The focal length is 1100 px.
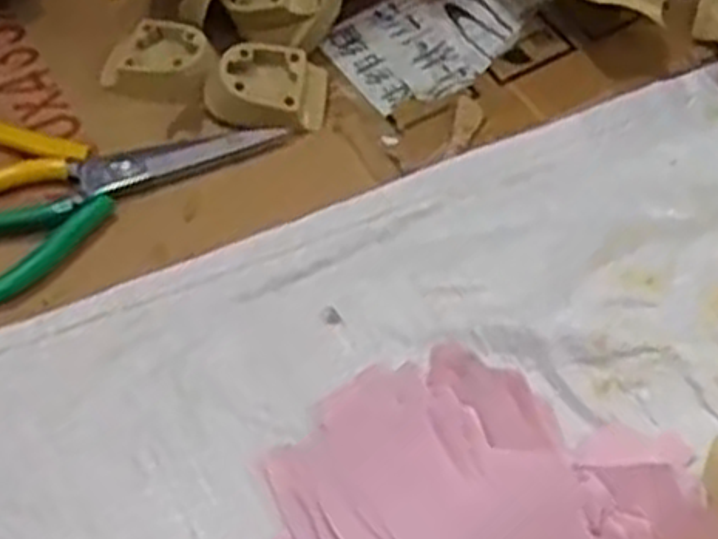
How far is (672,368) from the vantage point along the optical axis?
442 mm

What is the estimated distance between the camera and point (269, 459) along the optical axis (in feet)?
1.39

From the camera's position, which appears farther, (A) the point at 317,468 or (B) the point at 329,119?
(B) the point at 329,119

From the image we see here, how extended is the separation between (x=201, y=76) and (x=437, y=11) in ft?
0.42

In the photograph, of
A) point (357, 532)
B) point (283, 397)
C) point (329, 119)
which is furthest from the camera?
point (329, 119)

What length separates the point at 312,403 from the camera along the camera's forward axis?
0.44m

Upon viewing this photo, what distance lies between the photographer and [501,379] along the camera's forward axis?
0.40 m

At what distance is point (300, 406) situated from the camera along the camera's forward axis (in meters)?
0.44

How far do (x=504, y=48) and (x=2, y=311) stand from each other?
27.2cm

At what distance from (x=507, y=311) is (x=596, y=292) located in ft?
0.12

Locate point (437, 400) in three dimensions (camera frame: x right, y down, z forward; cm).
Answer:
(2.9, 4.9, 40.3)

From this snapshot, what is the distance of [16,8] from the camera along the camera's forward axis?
587 mm

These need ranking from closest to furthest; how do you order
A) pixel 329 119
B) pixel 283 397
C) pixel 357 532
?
pixel 357 532 < pixel 283 397 < pixel 329 119

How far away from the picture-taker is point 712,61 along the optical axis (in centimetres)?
54.7

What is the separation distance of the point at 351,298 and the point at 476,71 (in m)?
0.15

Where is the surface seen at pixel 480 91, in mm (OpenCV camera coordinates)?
(59, -85, 538)

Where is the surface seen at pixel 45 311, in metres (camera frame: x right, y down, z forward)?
(-0.131, 0.018, 0.463)

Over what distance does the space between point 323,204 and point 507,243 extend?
8.5cm

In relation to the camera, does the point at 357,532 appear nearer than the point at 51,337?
Yes

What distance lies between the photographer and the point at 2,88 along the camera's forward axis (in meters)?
0.55

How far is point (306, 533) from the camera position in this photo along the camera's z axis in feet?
1.31

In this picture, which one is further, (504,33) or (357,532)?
(504,33)

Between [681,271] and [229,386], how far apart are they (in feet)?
0.63
